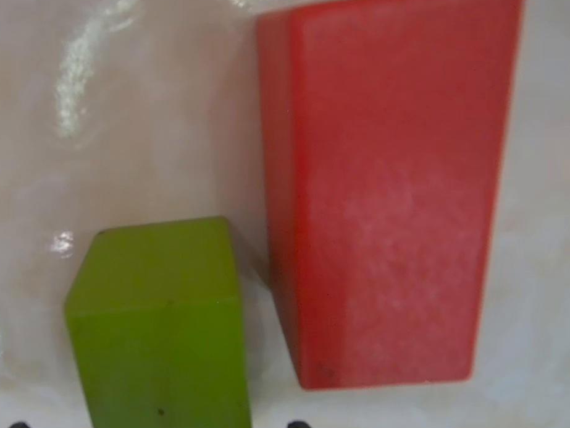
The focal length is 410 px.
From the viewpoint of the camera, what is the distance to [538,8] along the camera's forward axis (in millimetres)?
91

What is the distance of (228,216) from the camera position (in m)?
0.09

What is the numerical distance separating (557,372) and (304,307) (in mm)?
87

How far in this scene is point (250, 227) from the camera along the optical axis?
9.5 cm

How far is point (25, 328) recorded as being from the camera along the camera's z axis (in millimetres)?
93

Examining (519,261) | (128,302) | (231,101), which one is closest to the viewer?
(128,302)

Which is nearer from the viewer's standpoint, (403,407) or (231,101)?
(231,101)

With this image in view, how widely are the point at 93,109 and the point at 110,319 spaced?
4.1 cm

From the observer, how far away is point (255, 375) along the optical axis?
0.368 ft

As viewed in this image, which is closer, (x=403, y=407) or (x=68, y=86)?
(x=68, y=86)

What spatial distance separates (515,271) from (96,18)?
0.11m

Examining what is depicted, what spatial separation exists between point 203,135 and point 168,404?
0.05 metres

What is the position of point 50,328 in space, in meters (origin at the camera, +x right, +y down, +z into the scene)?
(-0.059, 0.028, 0.095)

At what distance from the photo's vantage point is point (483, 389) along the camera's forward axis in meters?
0.13

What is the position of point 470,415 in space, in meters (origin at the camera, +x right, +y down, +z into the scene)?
(0.046, 0.050, 0.130)

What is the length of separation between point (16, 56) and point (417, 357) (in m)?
0.09

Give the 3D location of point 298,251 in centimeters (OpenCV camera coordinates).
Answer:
(0.1, 0.5, 6.9)

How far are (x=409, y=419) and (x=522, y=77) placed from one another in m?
0.08

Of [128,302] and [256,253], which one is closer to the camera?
[128,302]

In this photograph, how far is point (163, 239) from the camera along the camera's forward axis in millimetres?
82

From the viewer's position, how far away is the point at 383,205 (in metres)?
0.07

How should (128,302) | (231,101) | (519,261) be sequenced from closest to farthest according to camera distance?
1. (128,302)
2. (231,101)
3. (519,261)

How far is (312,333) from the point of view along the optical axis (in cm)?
7.4
